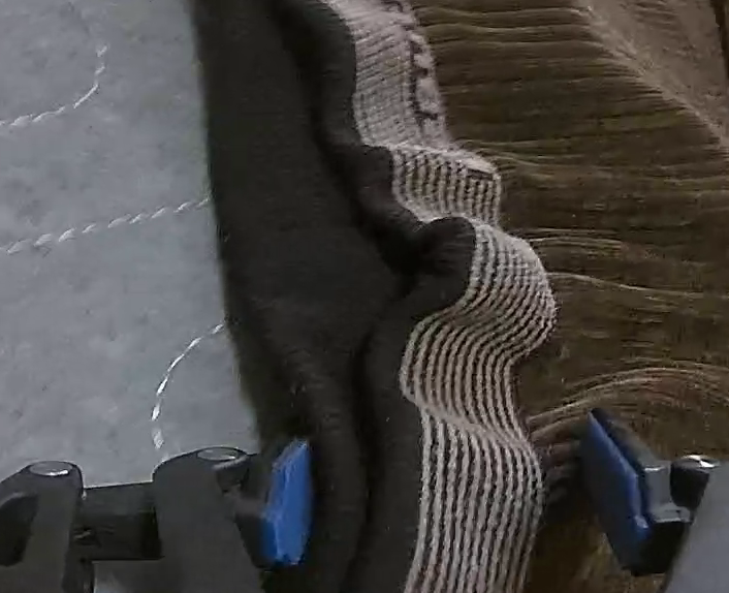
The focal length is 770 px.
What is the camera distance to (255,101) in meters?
0.154

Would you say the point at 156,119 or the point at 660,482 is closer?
the point at 660,482

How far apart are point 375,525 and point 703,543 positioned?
0.162ft

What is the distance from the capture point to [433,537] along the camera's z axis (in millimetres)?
110

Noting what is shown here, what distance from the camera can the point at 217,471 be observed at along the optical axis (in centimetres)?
10.1

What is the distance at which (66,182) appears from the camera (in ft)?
0.430

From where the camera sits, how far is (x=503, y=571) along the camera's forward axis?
11.4 centimetres

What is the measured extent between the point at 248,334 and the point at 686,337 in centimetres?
10.4

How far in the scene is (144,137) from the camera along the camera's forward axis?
14.4cm

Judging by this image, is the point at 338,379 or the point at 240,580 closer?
the point at 240,580

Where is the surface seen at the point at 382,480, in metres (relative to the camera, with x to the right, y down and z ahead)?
(0.002, 0.028, 0.114)

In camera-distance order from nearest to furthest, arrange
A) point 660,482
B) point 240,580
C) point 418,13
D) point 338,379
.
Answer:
point 240,580 < point 660,482 < point 338,379 < point 418,13

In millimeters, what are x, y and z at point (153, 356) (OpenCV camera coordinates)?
(-36, 10, 126)

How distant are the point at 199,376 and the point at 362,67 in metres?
0.071

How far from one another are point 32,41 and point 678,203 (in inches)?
6.08

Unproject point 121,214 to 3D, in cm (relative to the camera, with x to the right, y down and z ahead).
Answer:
(-4.4, -1.4, 13.4)

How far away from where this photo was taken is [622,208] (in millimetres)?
177

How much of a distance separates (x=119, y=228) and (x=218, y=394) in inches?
1.35

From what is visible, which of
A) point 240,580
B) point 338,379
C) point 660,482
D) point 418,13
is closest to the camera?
point 240,580

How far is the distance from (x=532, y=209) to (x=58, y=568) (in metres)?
0.129

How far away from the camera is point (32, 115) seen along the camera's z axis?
13.4cm

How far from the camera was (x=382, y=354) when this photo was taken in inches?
4.94

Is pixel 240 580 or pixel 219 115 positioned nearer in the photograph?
pixel 240 580
